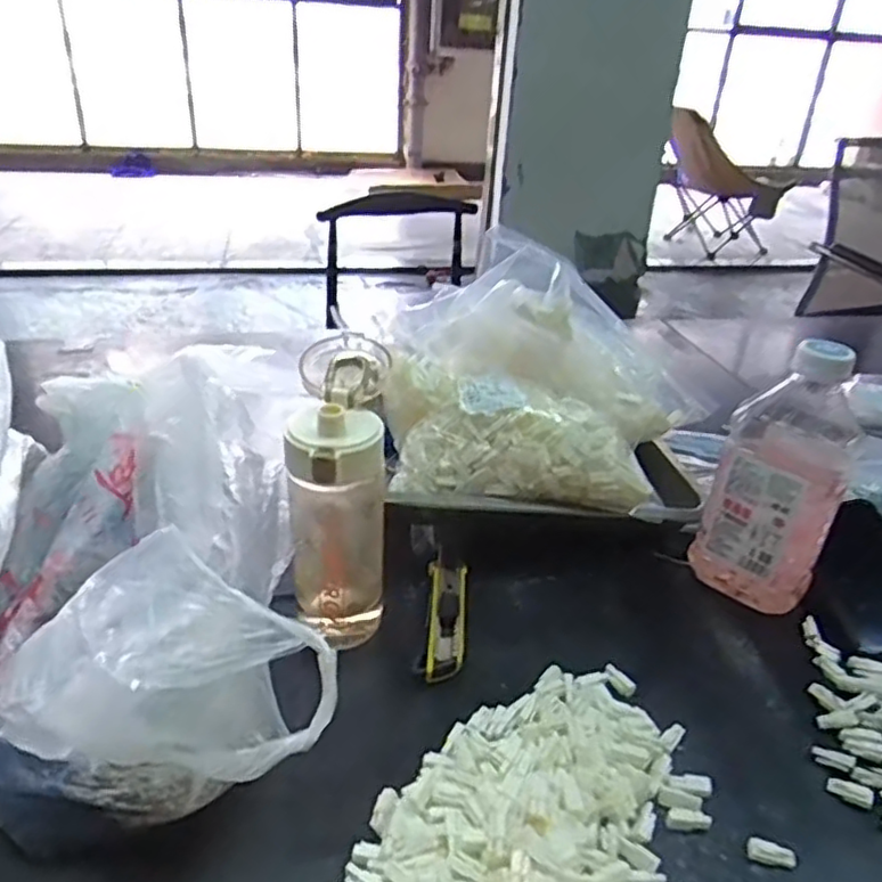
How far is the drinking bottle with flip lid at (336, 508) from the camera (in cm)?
54.9
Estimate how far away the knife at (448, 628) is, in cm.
57.2
